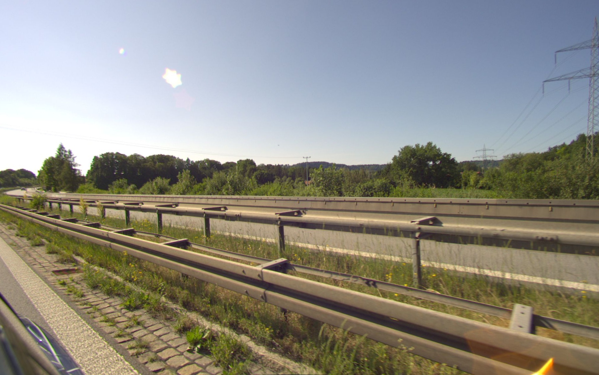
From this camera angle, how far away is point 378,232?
12.7ft

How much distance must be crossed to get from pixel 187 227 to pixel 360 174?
13.9 m

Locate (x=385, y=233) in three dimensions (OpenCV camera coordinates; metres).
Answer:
(1.12, 0.56, 3.85)

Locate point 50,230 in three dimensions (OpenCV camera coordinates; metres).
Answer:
(-7.37, 1.28, 9.39)

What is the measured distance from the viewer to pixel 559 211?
27.2 feet

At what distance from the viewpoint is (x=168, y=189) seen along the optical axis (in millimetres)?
41056

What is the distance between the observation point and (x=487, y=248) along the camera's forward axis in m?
3.14

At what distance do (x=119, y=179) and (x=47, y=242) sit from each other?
48.4 meters

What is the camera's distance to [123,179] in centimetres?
5202

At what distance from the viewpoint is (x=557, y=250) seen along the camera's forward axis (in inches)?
111

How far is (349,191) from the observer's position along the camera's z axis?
64.5 feet

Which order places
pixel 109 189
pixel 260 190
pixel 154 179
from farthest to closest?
pixel 109 189 > pixel 154 179 > pixel 260 190

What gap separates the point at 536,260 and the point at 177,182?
38088 millimetres

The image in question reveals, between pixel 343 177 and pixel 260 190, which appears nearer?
pixel 343 177

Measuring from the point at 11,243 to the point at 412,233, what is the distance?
1111 cm

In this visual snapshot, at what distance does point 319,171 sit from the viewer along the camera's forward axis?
21535 millimetres

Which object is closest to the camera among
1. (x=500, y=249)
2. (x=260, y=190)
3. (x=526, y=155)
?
(x=500, y=249)

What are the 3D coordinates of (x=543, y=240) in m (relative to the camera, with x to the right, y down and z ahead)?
(2.02, 0.43, 2.52)

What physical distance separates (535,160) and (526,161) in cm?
213

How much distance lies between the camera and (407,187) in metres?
19.3

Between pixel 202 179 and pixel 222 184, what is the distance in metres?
3.74

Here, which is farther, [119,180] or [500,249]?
[119,180]

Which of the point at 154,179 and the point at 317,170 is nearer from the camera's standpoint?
the point at 317,170
